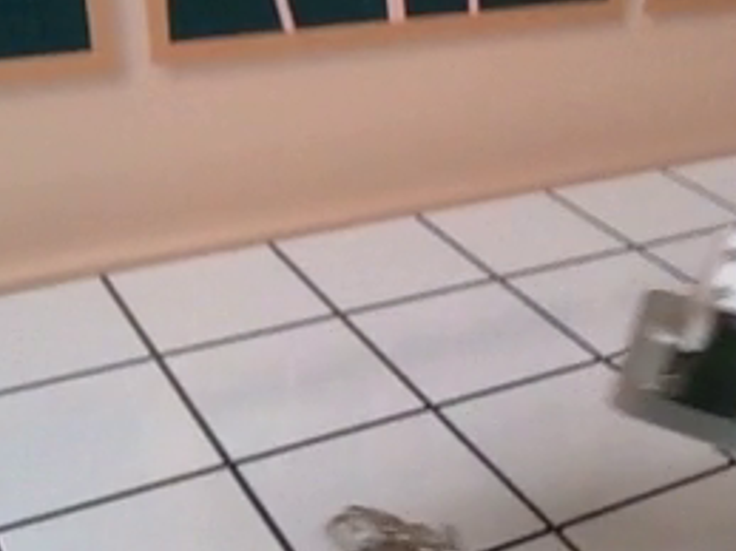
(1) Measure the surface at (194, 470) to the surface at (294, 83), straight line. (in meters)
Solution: Straight line: 0.294 m.
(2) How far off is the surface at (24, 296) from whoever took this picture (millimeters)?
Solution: It's 618 mm away.
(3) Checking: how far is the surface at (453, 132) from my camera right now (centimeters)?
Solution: Around 76.1 cm.
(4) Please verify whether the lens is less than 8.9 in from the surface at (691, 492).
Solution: no
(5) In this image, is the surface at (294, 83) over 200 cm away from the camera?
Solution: no
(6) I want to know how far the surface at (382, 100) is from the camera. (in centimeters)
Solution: It's about 72.8 cm away.
